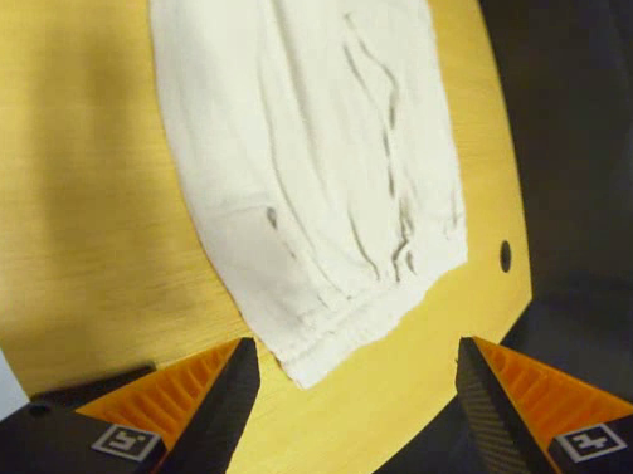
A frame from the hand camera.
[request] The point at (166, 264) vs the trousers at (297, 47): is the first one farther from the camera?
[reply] No.
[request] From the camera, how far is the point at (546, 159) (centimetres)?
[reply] 61.4 centimetres.
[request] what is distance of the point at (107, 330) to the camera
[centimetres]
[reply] 18.1 centimetres.
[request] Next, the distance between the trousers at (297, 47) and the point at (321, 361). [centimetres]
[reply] 26.3 centimetres.
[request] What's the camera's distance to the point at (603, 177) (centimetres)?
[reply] 53.1 centimetres.
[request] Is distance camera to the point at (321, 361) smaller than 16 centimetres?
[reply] No.
